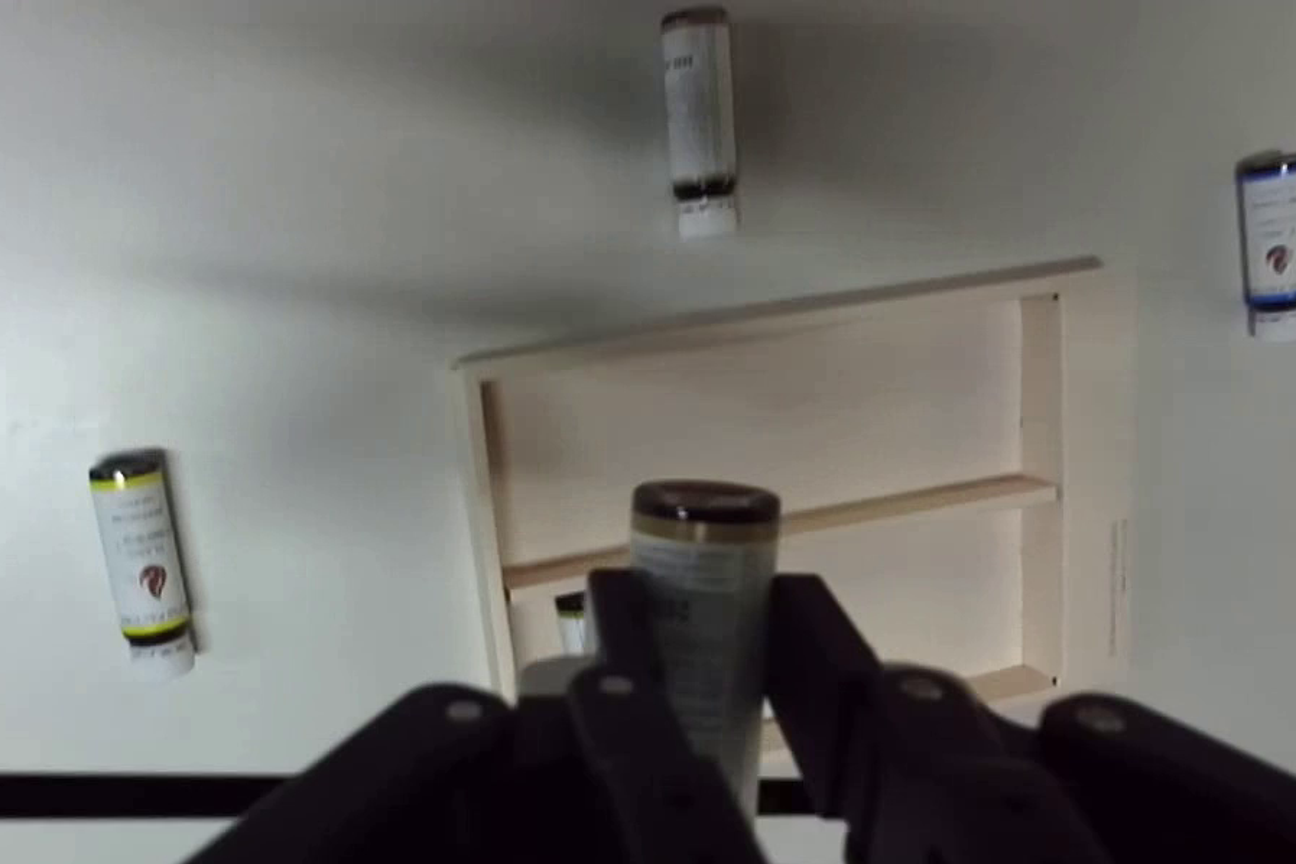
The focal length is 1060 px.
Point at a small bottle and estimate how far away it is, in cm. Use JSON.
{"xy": [1275, 175], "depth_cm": 45.5}
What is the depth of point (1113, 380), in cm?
45.1
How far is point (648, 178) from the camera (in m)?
0.41
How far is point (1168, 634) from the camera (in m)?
0.52
